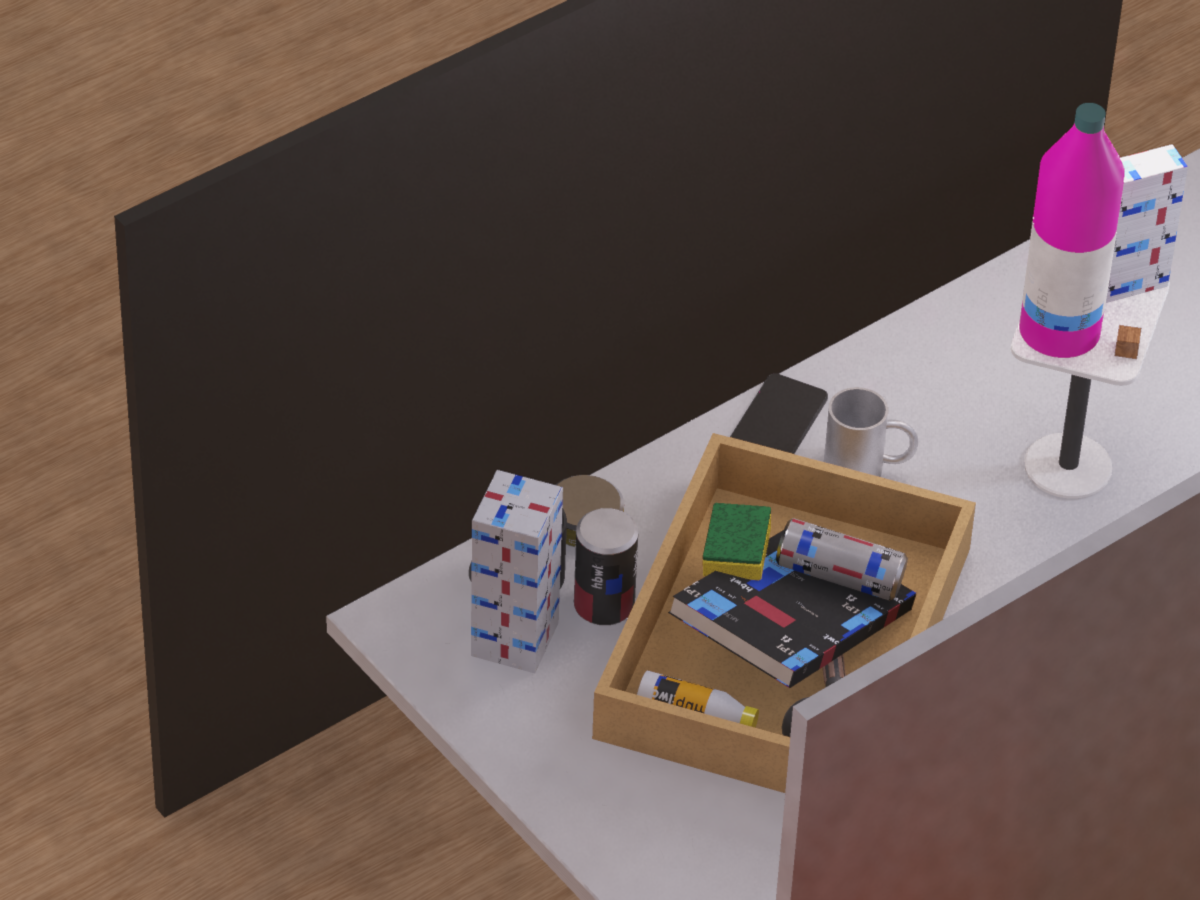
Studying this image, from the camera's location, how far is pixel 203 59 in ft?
21.193

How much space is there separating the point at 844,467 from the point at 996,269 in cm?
40.5

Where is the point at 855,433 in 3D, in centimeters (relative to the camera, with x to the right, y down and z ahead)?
(27.9, -1.8, 489.1)

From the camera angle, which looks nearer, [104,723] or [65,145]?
[104,723]

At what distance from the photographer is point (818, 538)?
476.9 centimetres

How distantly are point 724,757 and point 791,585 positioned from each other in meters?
0.232

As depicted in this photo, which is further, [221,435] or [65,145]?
[65,145]

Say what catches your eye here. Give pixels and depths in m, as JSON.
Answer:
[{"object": "bottle", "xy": [1072, 239], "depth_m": 4.640}, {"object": "phone", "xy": [781, 413], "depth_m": 5.023}]

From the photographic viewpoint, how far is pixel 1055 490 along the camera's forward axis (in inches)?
194.96

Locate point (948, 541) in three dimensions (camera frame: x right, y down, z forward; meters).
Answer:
(0.380, 0.100, 4.883)

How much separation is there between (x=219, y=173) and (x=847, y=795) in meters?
1.144

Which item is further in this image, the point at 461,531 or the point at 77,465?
the point at 77,465

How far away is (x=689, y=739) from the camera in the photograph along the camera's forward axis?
4643 mm

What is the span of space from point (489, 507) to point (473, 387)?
2.399ft

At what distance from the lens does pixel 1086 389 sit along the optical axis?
192.28 inches

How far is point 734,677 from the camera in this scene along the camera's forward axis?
15.604 feet

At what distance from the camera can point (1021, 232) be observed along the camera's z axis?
591.6 centimetres

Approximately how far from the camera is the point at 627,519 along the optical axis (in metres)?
4.748
